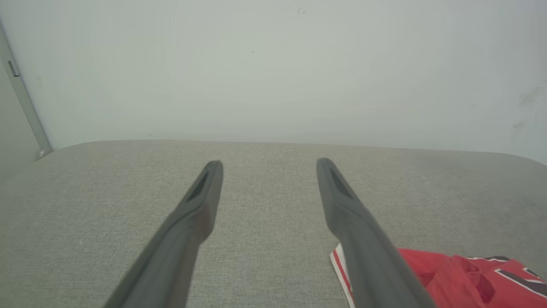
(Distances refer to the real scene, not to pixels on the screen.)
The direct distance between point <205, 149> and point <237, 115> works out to 20.1 cm.
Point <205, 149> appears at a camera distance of 46.0 cm.
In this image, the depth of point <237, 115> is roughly 63.4 cm.
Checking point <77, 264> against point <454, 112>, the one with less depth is point <77, 264>.
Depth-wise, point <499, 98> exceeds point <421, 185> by 27.0 cm.
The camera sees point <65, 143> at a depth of 66.5 cm.
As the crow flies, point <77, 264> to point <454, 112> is 87.3 cm.
